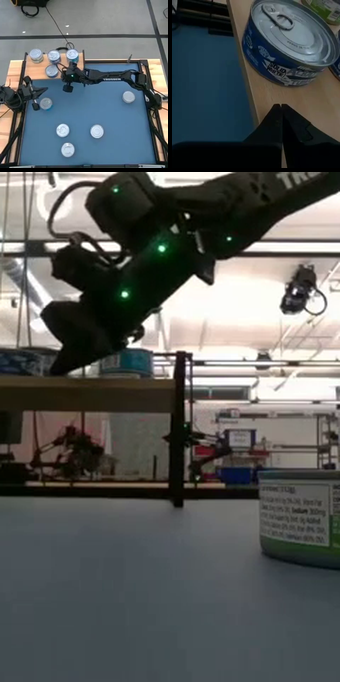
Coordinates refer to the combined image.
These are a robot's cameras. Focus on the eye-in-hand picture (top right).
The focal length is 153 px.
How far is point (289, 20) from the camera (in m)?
0.13
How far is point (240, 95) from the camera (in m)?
0.28
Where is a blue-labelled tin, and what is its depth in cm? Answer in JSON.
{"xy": [289, 42], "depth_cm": 11.5}
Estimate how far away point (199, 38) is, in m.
0.32
